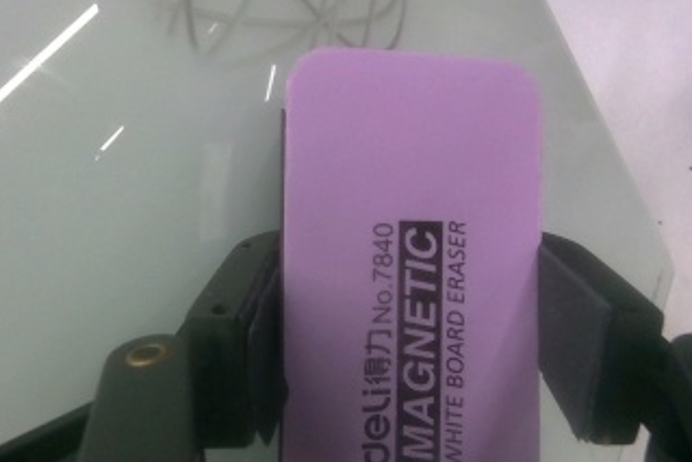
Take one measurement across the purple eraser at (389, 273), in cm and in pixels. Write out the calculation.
Real span ≈ 4.3 cm
Opposite edges: (283, 273), (534, 273)
Span in pixels = 534 - 283 = 251 px
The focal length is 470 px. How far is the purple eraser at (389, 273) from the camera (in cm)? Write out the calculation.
Depth = focal length · real span / span in pixels = 470 · 4.3 / 251 = 8.1 cm
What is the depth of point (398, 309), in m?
0.077
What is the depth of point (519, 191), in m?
0.082
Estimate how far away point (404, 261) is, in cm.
7.8
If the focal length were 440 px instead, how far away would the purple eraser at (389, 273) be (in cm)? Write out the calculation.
Depth = focal length · real span / span in pixels = 440 · 4.3 / 251 = 7.5 cm
